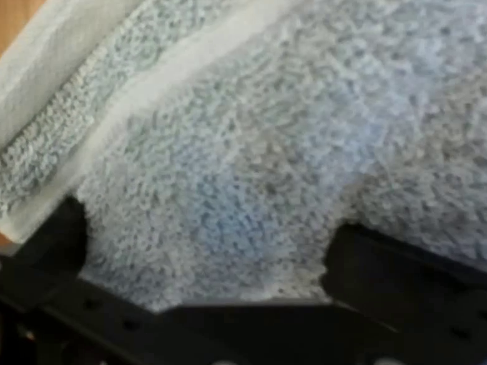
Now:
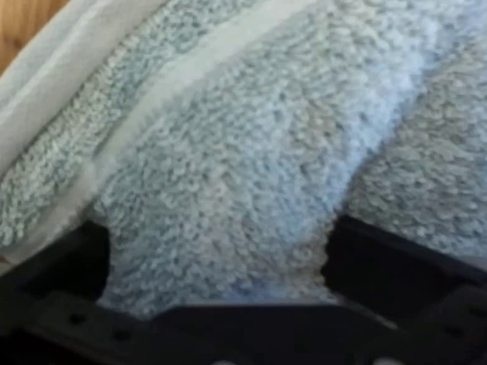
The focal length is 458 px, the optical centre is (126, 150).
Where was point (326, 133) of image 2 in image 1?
moved
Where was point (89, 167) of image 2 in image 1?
moved
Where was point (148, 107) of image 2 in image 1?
moved
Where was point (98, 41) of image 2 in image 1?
moved
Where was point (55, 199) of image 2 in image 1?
moved
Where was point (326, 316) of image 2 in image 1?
on the gripper
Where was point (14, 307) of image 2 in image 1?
on the gripper
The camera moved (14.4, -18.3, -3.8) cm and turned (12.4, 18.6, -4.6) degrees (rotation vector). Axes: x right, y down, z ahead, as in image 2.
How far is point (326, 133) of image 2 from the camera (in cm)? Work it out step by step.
In image 1: it moved, so can't triangulate
Depth by eye ≈ 11.7 cm
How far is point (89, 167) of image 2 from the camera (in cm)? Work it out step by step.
In image 1: it moved, so can't triangulate
Depth by eye ≈ 12.9 cm
